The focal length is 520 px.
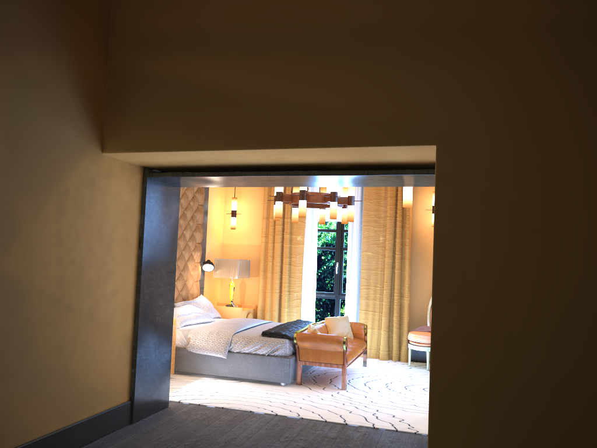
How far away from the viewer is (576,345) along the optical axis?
9.73ft

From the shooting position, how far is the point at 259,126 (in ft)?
11.9

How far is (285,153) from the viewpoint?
12.2ft

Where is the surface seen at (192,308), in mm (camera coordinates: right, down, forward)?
(-1462, 1022, 7144)

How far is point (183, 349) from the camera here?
6.24m

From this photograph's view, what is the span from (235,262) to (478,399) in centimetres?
540

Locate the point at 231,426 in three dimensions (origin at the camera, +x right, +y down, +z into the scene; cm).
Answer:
(-57, 164, 443)

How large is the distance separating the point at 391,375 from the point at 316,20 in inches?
185

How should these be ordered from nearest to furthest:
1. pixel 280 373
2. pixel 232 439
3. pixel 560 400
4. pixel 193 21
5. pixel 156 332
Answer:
pixel 560 400 < pixel 193 21 < pixel 232 439 < pixel 156 332 < pixel 280 373

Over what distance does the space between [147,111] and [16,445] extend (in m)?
2.43

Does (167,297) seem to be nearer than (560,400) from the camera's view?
No

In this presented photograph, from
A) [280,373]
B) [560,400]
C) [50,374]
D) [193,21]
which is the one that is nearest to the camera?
[560,400]

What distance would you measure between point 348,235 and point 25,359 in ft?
18.2

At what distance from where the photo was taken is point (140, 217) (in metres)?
4.48

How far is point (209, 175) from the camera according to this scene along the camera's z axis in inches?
170

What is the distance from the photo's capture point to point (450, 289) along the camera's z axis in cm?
318

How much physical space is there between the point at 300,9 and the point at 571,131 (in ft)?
6.34

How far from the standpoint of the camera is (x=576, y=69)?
3.06 meters

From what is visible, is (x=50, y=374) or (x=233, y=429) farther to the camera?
(x=233, y=429)

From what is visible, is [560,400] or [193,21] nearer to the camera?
[560,400]

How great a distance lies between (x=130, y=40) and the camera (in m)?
3.97

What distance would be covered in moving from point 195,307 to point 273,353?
1748 mm

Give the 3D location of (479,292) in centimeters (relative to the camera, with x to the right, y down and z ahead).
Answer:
(110, 35, 313)
